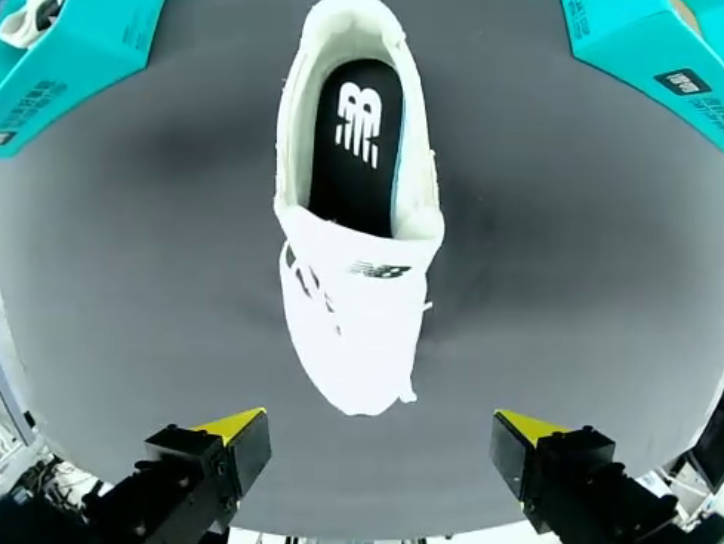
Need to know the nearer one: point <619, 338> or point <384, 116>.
point <384, 116>
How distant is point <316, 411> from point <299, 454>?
7.3 centimetres
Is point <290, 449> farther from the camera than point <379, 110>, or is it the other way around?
point <290, 449>
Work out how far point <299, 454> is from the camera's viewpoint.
30.7 centimetres
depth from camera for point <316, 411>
29.0 centimetres
